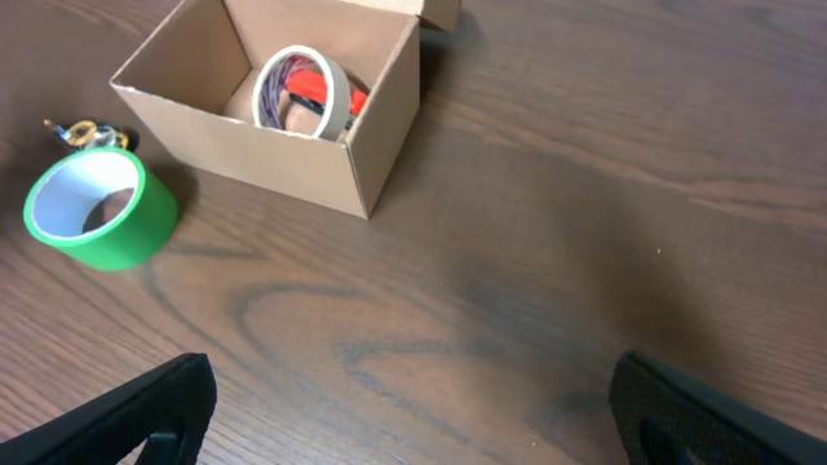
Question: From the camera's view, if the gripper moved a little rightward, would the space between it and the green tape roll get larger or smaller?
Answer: Larger

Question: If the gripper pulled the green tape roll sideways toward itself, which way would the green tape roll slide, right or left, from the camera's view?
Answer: Right

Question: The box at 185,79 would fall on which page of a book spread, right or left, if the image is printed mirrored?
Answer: Right

